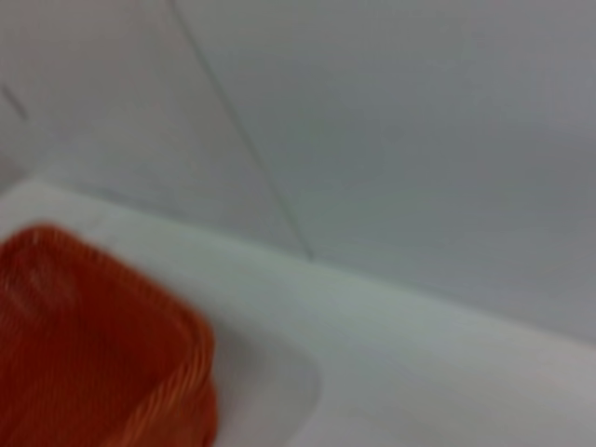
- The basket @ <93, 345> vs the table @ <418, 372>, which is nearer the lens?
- the table
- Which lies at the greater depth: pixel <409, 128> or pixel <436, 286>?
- pixel <436, 286>
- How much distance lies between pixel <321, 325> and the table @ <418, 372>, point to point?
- 8.5 cm
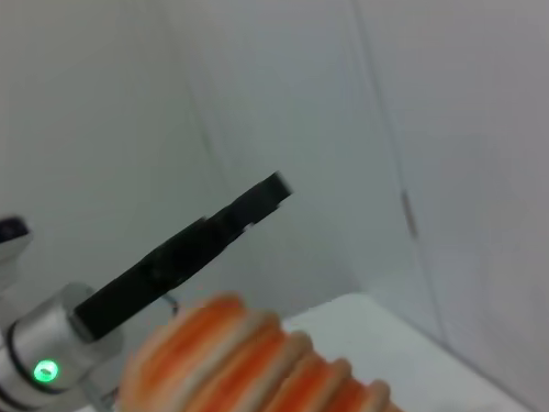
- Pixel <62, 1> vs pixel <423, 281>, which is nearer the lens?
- pixel <423, 281>
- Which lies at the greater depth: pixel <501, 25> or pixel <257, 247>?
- pixel <257, 247>
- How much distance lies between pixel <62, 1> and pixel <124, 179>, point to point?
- 25.2 cm
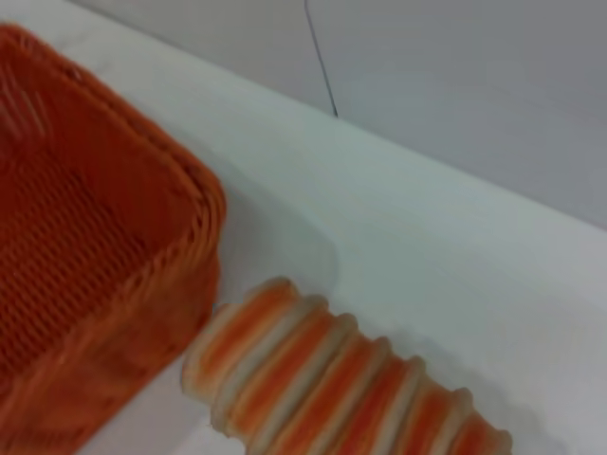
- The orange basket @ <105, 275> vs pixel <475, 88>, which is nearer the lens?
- pixel <475, 88>
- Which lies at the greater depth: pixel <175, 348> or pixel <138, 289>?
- pixel <175, 348>
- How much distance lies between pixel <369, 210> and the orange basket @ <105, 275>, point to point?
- 16.8 cm
